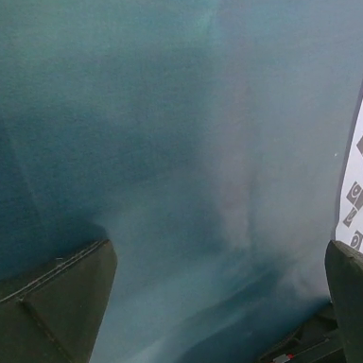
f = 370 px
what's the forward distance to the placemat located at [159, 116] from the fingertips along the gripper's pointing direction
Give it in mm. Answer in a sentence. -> Only counting the approach direction, the placemat located at [159, 116] is forward of the fingertip plane by 27 mm.
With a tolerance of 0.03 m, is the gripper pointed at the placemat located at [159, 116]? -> no
